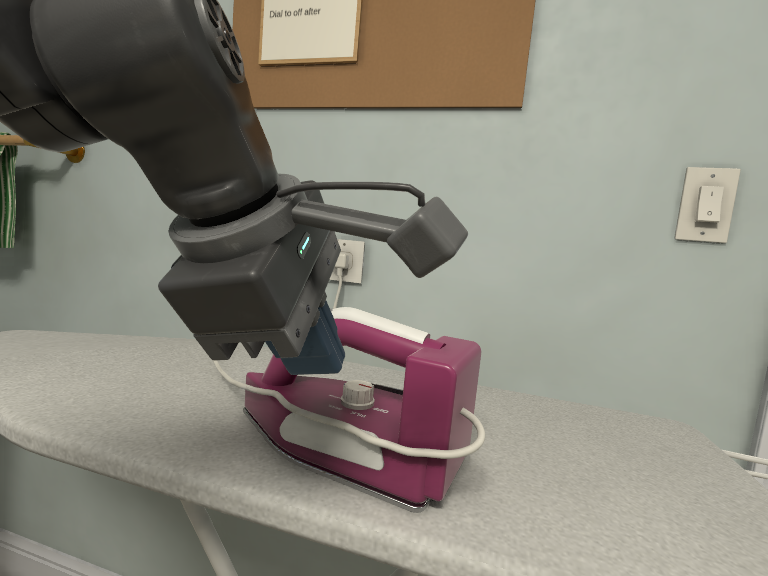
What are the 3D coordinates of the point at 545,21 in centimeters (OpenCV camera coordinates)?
(27.6, -45.6, 66.6)

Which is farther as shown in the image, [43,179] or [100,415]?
[43,179]

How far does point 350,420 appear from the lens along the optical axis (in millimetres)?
356

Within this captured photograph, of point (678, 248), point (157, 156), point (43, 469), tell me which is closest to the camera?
point (157, 156)

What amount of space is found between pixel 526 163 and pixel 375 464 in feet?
1.913

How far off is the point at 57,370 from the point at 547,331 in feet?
2.511

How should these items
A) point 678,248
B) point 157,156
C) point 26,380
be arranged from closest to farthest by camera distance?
1. point 157,156
2. point 26,380
3. point 678,248

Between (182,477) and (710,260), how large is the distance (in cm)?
79.2

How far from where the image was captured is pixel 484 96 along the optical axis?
2.280ft

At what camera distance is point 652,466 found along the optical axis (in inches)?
16.62

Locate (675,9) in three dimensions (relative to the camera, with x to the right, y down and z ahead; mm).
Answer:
(461, -440, 615)

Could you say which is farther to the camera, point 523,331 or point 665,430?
point 523,331

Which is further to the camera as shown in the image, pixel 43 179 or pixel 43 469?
pixel 43 469

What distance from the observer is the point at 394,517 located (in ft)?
1.006

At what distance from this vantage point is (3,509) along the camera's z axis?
1162 millimetres

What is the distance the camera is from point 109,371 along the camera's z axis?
546 millimetres

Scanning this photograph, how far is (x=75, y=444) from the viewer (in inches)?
14.64

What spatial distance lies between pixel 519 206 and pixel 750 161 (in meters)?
0.344

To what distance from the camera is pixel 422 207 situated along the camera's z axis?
0.165 m

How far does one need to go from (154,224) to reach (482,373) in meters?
0.818

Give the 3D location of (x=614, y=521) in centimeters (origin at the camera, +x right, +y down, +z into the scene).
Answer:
(19.3, 19.6, 32.6)

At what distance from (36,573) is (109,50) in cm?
162.1

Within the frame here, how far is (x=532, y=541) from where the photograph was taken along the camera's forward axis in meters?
0.294
